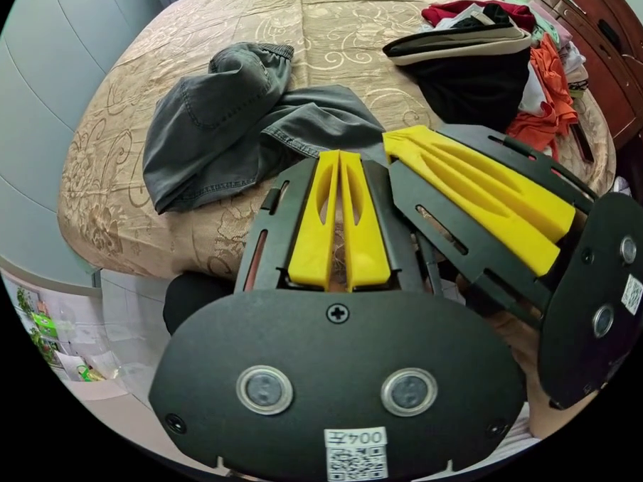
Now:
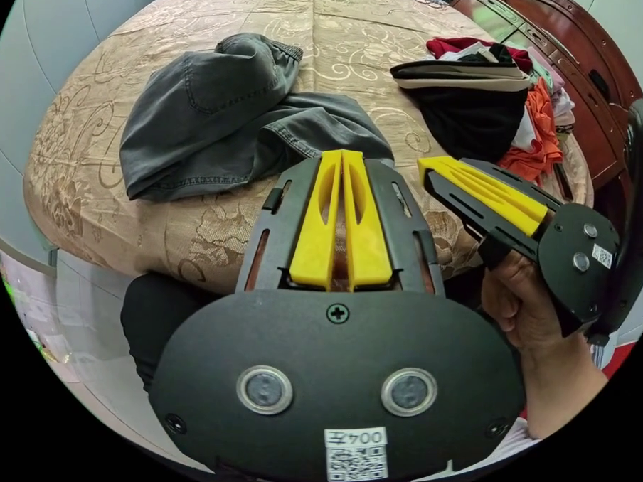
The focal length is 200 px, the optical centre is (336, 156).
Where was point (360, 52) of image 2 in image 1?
[353, 36]
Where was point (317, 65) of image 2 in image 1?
[310, 58]
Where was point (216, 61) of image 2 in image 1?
[208, 81]
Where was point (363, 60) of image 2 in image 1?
[355, 43]
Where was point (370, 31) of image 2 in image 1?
[362, 11]
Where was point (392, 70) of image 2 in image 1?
[385, 49]
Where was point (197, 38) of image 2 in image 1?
[194, 53]
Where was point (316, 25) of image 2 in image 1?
[305, 16]
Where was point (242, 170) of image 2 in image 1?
[250, 173]
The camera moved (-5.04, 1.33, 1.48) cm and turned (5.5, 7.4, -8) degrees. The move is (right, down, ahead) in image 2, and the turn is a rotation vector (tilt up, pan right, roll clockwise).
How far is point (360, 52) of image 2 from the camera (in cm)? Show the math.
Same point in image 1: (353, 36)
Lens distortion: too large to triangulate
Depth by eye ≈ 57.0 cm
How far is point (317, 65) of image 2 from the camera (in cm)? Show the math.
Same point in image 1: (310, 58)
Lens distortion: too large to triangulate
Depth by eye ≈ 48.8 cm
